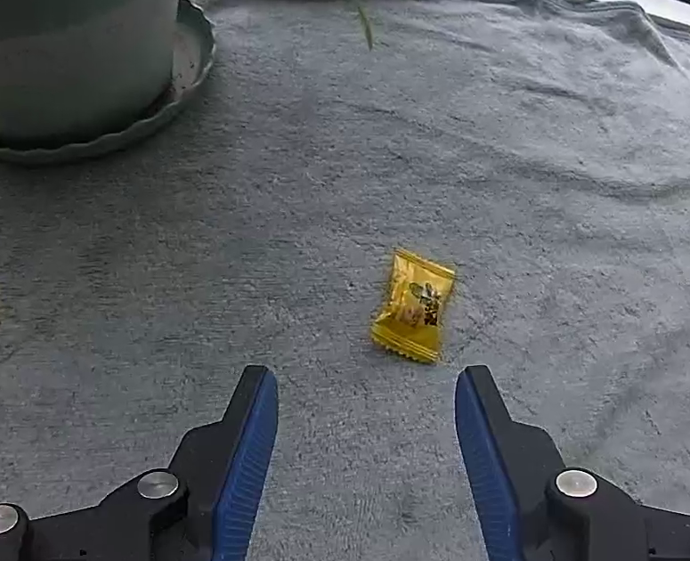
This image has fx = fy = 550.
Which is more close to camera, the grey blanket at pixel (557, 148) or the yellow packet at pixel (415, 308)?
yellow packet
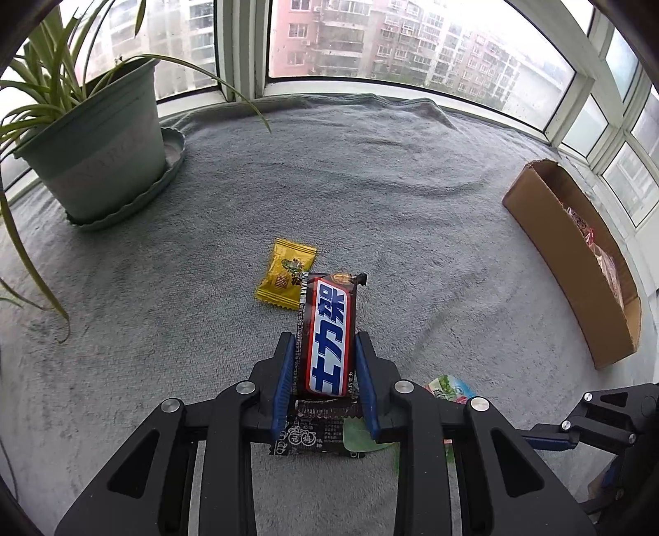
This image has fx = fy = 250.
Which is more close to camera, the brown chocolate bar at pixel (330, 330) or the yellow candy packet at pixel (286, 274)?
brown chocolate bar
